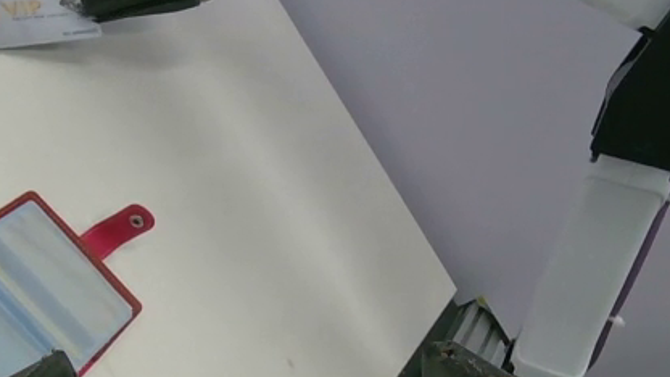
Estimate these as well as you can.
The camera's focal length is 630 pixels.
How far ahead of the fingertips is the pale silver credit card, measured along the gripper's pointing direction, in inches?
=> 14 inches
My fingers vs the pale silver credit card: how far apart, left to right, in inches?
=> left 7 inches
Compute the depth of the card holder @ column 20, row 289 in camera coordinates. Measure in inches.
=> 14 inches
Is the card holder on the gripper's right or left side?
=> left
